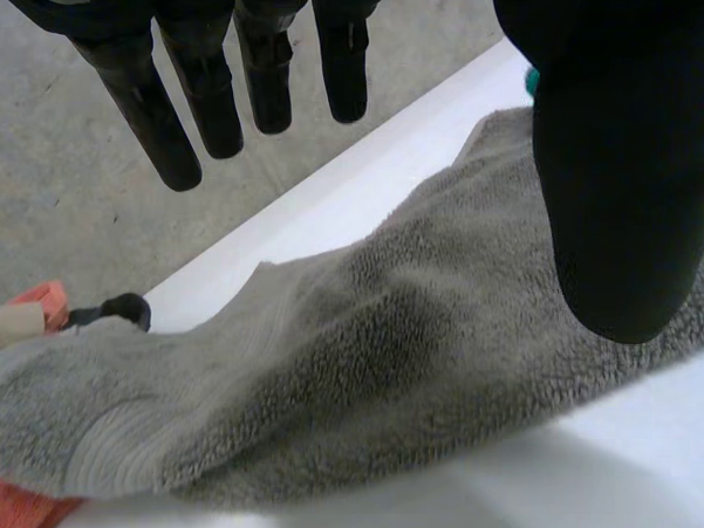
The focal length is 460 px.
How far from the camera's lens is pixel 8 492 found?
23.6 centimetres

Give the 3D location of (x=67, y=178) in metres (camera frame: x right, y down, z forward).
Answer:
(-0.345, -0.104, 0.556)

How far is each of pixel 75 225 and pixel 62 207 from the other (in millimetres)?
25

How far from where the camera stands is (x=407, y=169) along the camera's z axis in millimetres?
456

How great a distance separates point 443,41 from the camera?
0.792 m

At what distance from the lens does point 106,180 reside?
577 millimetres

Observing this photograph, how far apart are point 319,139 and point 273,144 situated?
0.074 m

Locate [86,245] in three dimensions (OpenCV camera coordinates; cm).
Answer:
(-33.4, -2.4, 57.5)

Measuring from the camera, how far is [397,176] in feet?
1.489

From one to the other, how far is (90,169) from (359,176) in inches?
13.09

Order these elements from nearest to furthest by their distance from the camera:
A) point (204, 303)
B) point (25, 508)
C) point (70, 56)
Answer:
point (25, 508)
point (204, 303)
point (70, 56)

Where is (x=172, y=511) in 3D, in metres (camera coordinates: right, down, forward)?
(-0.082, 0.114, 0.208)

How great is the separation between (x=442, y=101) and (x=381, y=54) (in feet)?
0.523

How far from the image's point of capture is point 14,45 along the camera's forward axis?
0.516 m

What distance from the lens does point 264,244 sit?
0.504 metres

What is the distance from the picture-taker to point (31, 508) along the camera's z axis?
23.2cm

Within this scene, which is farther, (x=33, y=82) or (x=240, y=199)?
(x=240, y=199)

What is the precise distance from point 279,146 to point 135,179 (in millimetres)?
203

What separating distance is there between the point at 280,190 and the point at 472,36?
45.5 cm

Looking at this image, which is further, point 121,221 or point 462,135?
point 121,221

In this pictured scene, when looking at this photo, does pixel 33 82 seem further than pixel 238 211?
No

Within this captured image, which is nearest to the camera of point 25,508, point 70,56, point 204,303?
point 25,508

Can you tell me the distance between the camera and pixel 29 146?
0.535m
